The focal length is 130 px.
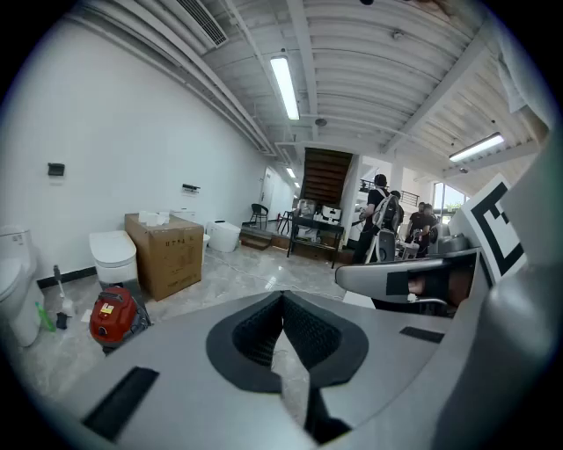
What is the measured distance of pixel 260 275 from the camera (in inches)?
71.06

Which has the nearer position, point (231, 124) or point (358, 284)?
point (358, 284)

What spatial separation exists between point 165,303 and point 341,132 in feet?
13.321

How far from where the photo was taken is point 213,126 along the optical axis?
187.6 centimetres

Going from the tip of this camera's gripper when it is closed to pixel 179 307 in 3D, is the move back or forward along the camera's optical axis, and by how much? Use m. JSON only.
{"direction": "forward", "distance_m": 0.779}

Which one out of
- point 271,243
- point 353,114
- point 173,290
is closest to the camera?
point 173,290

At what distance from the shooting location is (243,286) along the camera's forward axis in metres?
1.472

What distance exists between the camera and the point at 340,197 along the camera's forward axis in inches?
169.66

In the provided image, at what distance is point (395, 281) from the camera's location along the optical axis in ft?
0.280

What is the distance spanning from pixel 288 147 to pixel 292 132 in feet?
1.670

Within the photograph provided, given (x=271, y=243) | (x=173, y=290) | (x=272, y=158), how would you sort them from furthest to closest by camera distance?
(x=272, y=158)
(x=271, y=243)
(x=173, y=290)

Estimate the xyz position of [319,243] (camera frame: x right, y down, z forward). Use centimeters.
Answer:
(87.9, 38.8, 289.1)

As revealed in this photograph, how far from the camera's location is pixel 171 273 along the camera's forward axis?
960 millimetres

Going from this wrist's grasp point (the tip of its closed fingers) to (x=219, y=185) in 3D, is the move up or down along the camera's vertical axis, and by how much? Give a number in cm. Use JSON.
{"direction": "up", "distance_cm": 89.6}

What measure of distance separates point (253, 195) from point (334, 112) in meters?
2.988

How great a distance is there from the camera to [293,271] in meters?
2.144

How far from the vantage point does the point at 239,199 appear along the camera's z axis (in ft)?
10.852

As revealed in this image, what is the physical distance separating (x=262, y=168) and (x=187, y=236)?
3.634 metres

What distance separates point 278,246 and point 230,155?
93.86 inches

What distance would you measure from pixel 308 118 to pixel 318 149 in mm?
1091

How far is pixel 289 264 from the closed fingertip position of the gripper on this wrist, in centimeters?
238.4

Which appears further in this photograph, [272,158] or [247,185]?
[272,158]

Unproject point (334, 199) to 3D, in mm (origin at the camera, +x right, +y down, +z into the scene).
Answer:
(1910, -943, 4441)

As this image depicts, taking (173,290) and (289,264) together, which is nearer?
(173,290)

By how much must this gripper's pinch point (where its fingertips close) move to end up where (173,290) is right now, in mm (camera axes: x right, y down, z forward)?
(-1030, 560, 889)

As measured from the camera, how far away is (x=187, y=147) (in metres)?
1.579

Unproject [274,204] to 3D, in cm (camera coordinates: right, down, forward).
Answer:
(-29.0, -100.6, 591.1)
